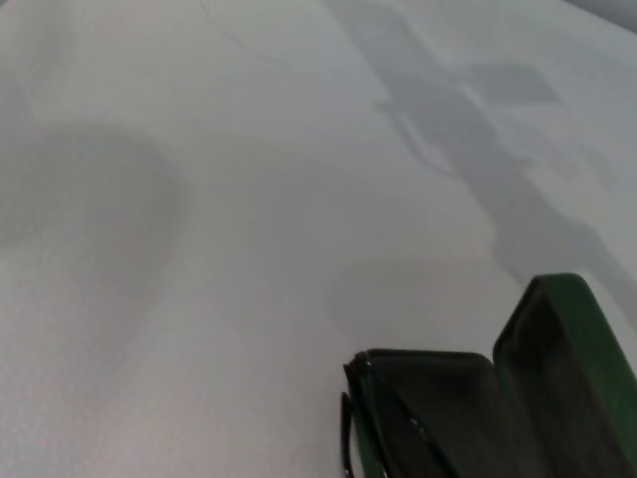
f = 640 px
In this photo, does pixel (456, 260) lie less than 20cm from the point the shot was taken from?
nope

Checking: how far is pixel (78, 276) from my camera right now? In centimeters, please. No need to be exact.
~26cm

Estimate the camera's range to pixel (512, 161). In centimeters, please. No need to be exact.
~41cm

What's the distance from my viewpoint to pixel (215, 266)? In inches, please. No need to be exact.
~11in

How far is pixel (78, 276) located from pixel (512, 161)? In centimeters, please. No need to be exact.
~27cm

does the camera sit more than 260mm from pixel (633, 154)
yep

